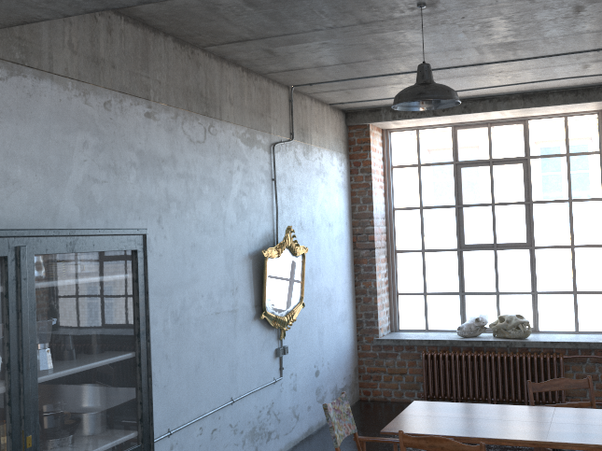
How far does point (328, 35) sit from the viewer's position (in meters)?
6.99

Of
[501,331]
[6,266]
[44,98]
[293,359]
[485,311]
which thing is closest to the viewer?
[6,266]

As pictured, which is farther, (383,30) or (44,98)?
(383,30)

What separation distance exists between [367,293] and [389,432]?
5.68 meters

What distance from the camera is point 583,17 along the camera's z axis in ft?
22.5

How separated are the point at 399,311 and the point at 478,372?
212cm

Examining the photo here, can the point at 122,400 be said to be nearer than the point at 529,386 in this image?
Yes

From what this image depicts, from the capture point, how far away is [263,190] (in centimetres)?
837

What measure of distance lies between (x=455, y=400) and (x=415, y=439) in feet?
18.8

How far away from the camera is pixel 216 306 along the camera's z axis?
23.7 feet

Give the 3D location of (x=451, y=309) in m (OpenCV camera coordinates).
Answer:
(2.06, 1.16, 11.66)

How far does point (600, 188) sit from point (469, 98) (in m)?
2.09

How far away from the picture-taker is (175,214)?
21.5 feet

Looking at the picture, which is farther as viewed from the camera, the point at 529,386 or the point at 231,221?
the point at 231,221

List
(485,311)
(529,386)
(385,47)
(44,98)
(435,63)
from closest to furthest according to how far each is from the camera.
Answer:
(44,98) < (529,386) < (385,47) < (435,63) < (485,311)

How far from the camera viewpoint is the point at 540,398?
10.5 meters

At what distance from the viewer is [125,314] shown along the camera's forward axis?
477 cm

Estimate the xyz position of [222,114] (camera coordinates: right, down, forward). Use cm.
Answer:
(-72, -101, 751)

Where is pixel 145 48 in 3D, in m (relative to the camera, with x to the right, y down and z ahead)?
(-1.19, -1.35, 6.22)

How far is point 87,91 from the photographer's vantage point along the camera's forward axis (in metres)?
5.47

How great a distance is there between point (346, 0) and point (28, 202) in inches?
106

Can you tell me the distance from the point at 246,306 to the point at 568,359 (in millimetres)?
4629

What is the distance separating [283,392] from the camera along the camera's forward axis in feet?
28.4
